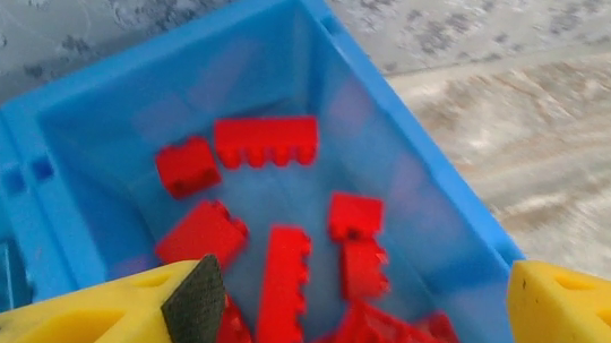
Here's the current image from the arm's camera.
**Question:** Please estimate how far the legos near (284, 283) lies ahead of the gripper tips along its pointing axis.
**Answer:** 110mm more.

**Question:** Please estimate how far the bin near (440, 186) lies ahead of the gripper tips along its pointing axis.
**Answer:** 97mm more.

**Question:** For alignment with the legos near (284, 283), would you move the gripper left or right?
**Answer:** left

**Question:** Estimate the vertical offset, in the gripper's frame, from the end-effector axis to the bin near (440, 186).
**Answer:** Move 41mm down.

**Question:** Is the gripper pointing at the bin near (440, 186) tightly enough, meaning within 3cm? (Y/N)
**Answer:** N

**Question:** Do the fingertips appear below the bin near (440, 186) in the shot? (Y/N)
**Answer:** Y.

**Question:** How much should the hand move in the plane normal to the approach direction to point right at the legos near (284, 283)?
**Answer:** The gripper should go 41mm left and 114mm down.

